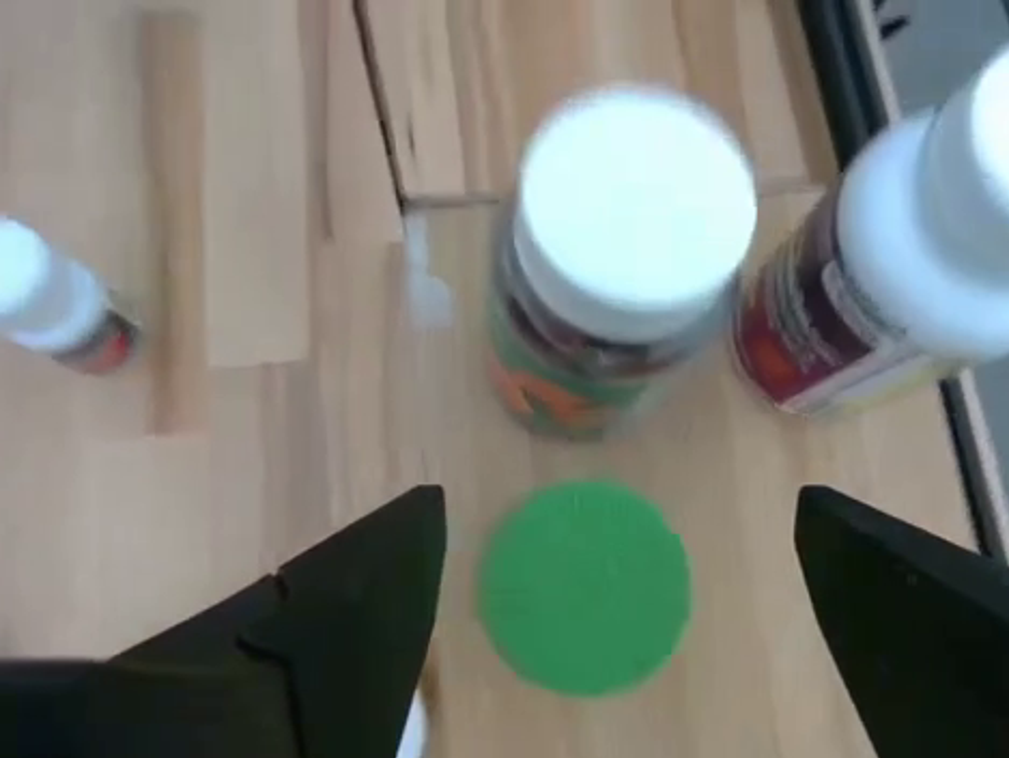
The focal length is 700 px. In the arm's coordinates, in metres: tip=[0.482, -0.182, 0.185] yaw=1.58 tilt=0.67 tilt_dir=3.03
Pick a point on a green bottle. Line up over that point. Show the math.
Green bottle: at (586, 586)
Spot straight below the gripper: (599, 534)
Gap right in the image ≈ -0.003 m
Gap up in the image ≈ -0.010 m
Image right, in the arm's axes = (cos(yaw), sin(yaw)) = (cos(1.58), sin(1.58)) = (-0.009, 1.000)
Image up, in the arm's axes = (-sin(yaw), cos(yaw)) = (-1.000, -0.009)
Move = gap right × image right + gap up × image up = -0.003 × (-0.009, 1.000) + (-0.010) × (-1.000, -0.009) = (0.010, -0.003) m
New position = tip + move = (0.482, -0.182) + (0.010, -0.003) = (0.492, -0.185) m
Distance to move = √(0.010² + (-0.003)²) = 0.010 m
Lined up to begin with (within 0.02 m)? 0.010 < 0.02, so yes
